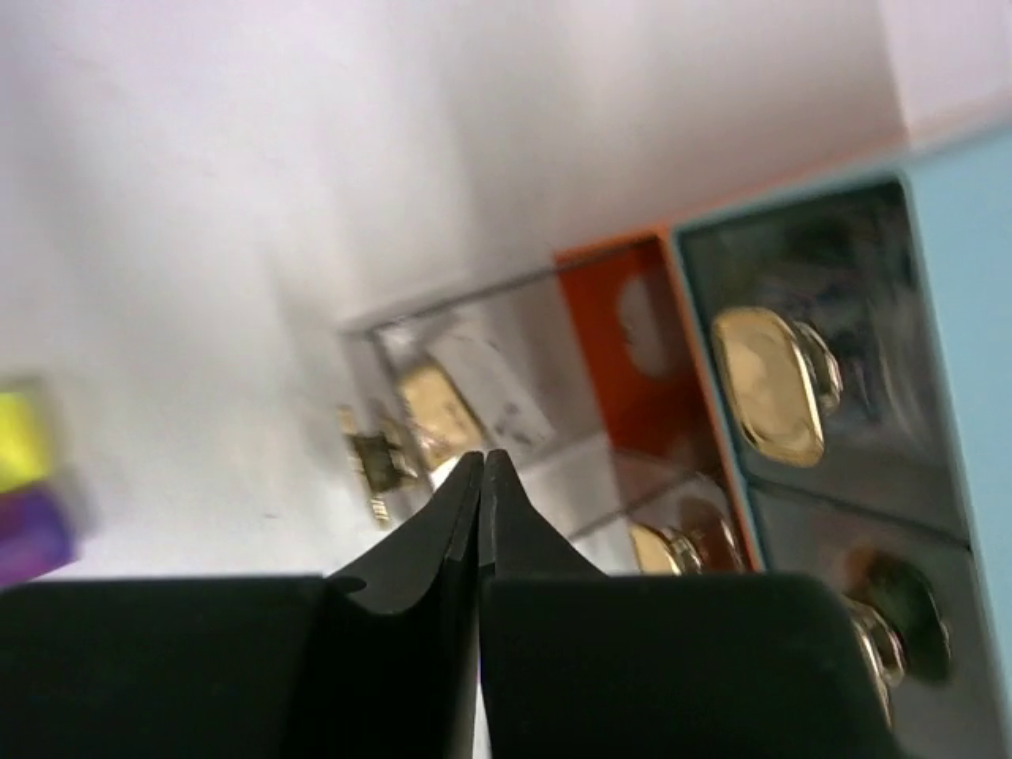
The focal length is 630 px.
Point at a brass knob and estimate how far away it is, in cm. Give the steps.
Pixel: (902, 631)
Edges: (872, 557), (919, 680)
Size in pixels = √((919 − 872)² + (680 − 557)²) = 132 px
Real size ≈ 3.4 cm
Depth = focal length × real size ÷ size in pixels = 630 × 3.4 ÷ 132 = 16.2 cm
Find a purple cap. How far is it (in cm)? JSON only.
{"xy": [37, 541], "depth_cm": 17.4}
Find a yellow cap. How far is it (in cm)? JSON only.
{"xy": [26, 457], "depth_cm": 17.2}
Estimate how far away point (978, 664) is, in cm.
14.0
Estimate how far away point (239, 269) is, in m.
0.203
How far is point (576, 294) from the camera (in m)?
0.251
